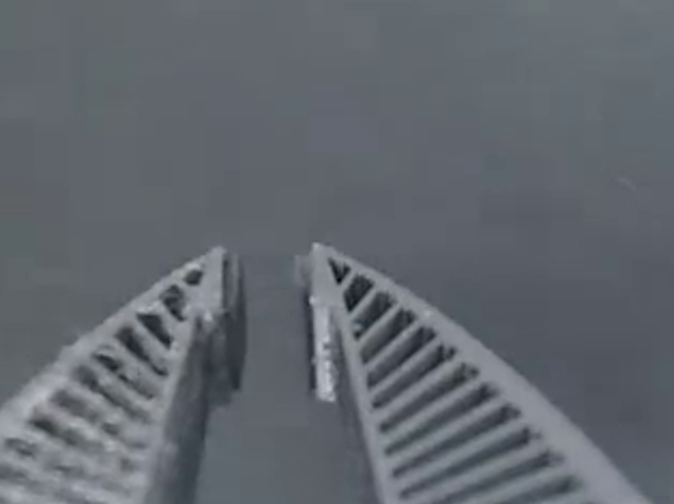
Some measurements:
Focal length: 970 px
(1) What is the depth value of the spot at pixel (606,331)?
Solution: ~264 mm
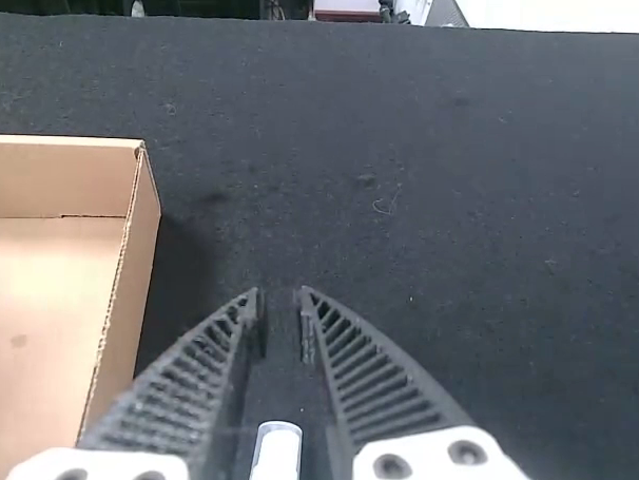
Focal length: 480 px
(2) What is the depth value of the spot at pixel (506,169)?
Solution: ~303 mm
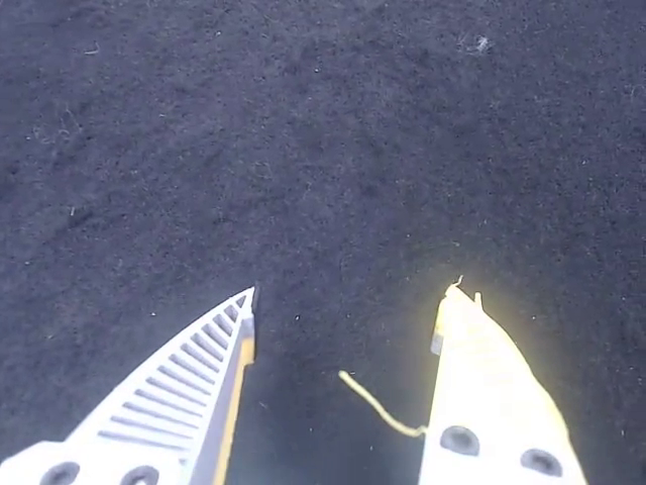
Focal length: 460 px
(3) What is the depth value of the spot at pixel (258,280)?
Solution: ~164 mm
